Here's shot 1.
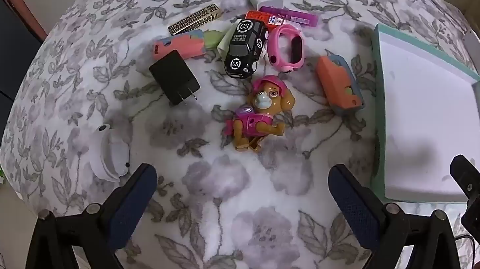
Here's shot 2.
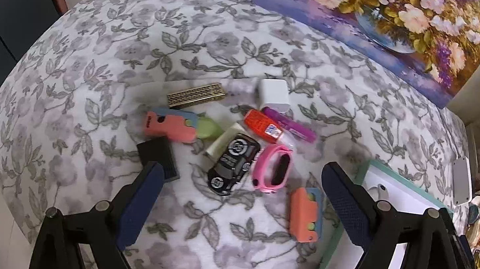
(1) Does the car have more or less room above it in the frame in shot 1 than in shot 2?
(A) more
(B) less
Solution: B
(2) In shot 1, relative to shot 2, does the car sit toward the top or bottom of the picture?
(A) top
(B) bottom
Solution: A
